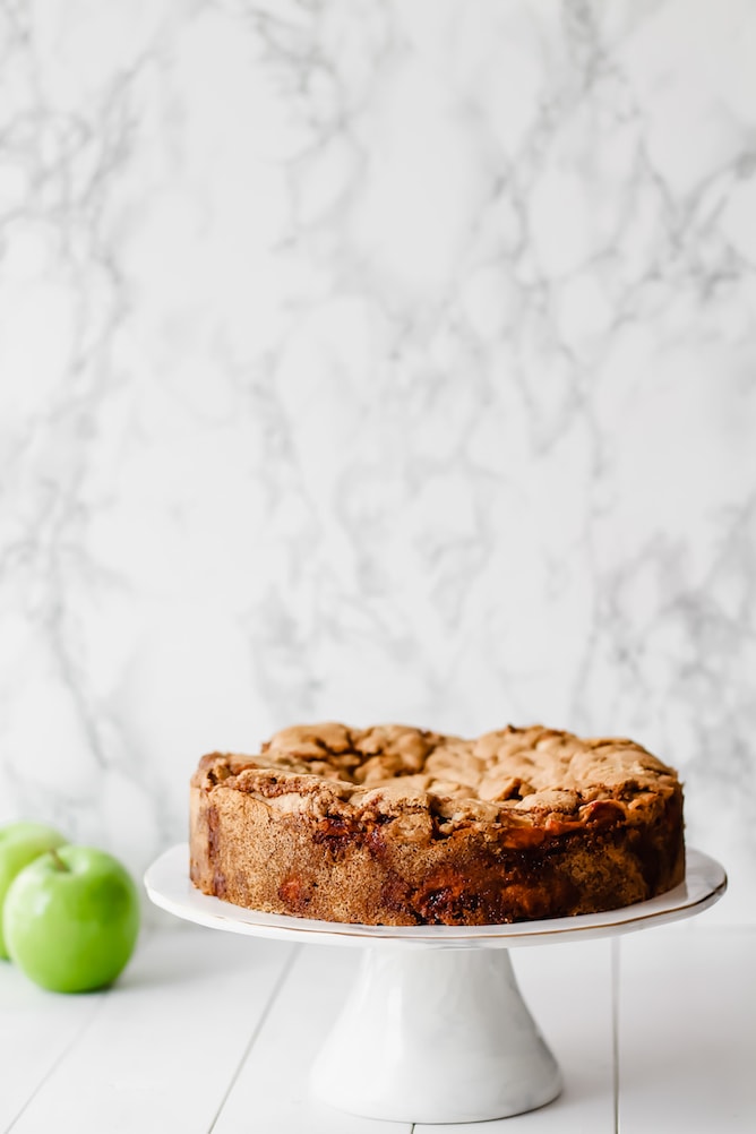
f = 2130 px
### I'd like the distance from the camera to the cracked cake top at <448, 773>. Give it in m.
1.09 m

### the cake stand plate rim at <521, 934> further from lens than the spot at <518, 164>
no

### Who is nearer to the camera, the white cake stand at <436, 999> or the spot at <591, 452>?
the white cake stand at <436, 999>

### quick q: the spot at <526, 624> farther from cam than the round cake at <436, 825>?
yes

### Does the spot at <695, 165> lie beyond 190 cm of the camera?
no

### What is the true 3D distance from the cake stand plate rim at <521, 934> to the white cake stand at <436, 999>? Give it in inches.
5 in

